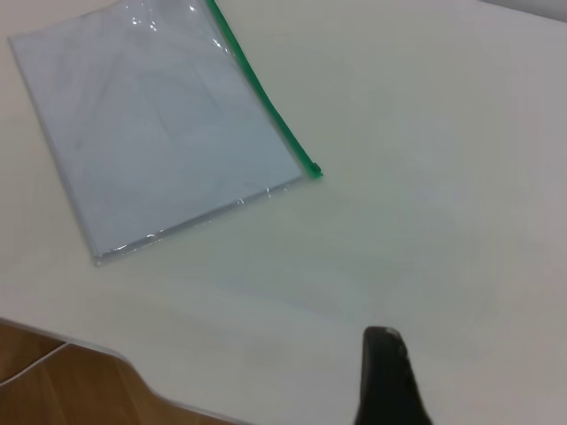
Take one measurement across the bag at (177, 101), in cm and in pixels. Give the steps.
True size ≈ 23.4 cm
Edges: (51, 151), (254, 72)
Apparent size = √((254 - 51)² + (151 - 72)²) = 218 px
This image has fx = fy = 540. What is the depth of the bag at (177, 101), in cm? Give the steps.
Depth = focal length × true size / apparent size = 540 × 23.4 / 218 = 58.0 cm
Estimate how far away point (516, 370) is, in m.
0.474
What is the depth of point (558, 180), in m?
0.578
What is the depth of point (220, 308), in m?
0.481
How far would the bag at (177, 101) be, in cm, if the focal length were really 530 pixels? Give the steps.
Depth = focal length × true size / apparent size = 530 × 23.4 / 218 = 56.9 cm
